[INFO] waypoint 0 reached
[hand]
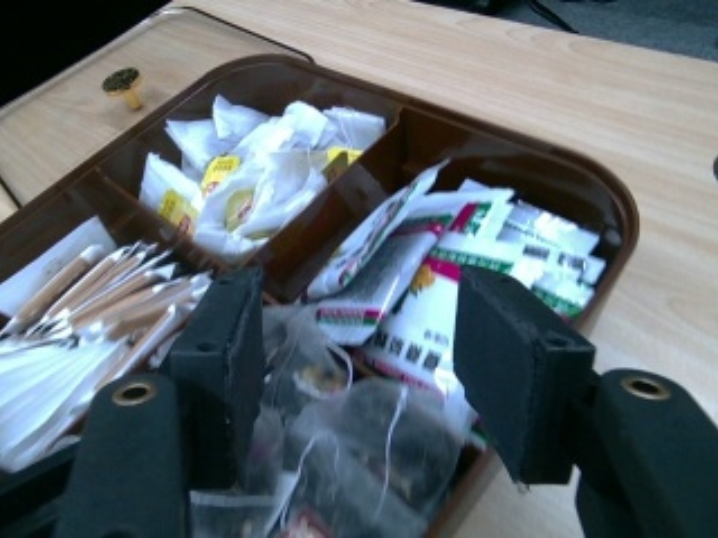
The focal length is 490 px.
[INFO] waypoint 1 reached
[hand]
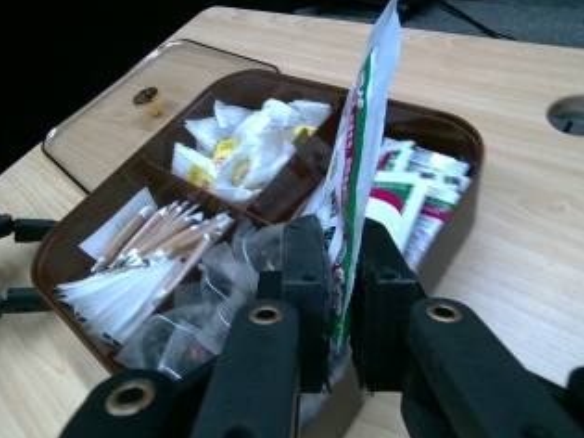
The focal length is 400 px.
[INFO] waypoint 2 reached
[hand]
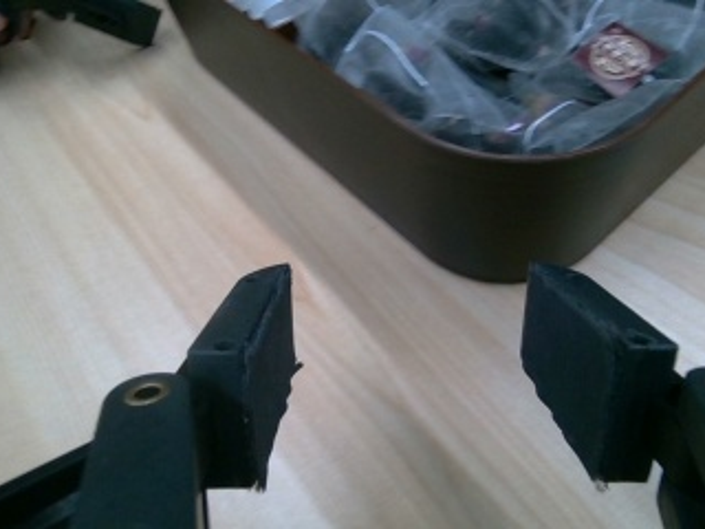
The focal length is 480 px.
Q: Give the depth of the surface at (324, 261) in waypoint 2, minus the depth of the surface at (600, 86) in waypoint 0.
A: -14.4 cm
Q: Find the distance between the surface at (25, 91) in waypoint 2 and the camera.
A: 27.4 cm
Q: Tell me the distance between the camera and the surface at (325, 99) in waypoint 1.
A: 33.1 cm
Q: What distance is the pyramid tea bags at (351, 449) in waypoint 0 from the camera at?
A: 16.0 cm
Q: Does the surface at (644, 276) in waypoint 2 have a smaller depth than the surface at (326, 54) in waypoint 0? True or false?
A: true
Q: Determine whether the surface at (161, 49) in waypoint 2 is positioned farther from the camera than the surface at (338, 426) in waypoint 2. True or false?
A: true
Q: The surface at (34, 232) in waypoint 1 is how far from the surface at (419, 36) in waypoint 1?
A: 43.7 cm
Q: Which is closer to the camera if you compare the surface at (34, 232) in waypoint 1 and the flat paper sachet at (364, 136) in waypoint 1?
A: the flat paper sachet at (364, 136) in waypoint 1
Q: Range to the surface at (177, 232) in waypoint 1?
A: 30.3 cm
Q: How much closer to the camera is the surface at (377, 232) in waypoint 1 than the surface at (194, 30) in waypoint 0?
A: 36.6 cm
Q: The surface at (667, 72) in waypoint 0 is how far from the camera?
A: 32.4 cm
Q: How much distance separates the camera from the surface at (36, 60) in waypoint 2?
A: 29.0 cm
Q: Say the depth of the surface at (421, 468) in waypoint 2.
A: 14.0 cm
